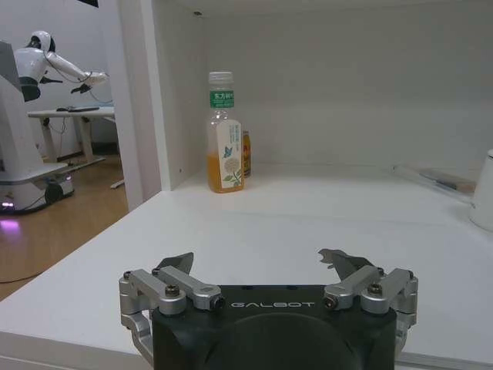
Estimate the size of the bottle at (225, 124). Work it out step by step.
Real span ≈ 20.2 cm
Opposite edges: (225, 72), (225, 192)
Span in the image = 192 − 72 = 120 px
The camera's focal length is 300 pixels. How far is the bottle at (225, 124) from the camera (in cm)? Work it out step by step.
Depth = focal length × real span / span in the image = 300 × 20.2 / 120 = 50.5 cm
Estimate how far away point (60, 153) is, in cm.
398.5
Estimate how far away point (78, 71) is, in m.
2.582
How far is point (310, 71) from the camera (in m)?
0.662
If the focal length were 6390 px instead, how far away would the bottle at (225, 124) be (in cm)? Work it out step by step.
Depth = focal length × real span / span in the image = 6390 × 20.2 / 120 = 1075.7 cm
